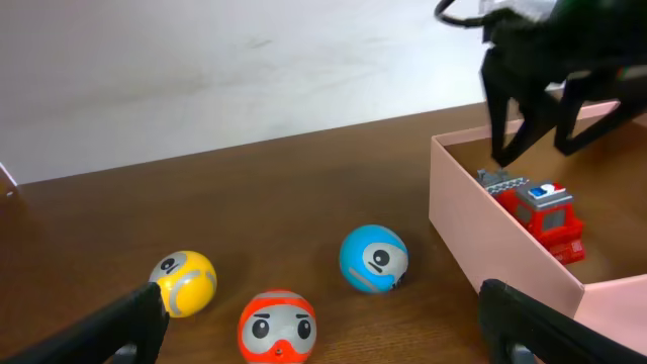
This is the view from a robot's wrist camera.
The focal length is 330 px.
Tell me the sideways distance I'd have to cover to line up with the box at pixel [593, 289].
Answer: It's 13 cm to the right.
Give the along-axis distance from the fingertip plane to the box.
Answer: Approx. 5 cm.
Advance the TCP 8 cm along its approach direction: would it remain short of the blue ball at pixel [374, 256]? (yes/no)
Answer: Yes
How big is the sideways gap from the hand to the yellow ball at pixel [183, 274], and which way?
Answer: My estimate is 12 cm to the left.
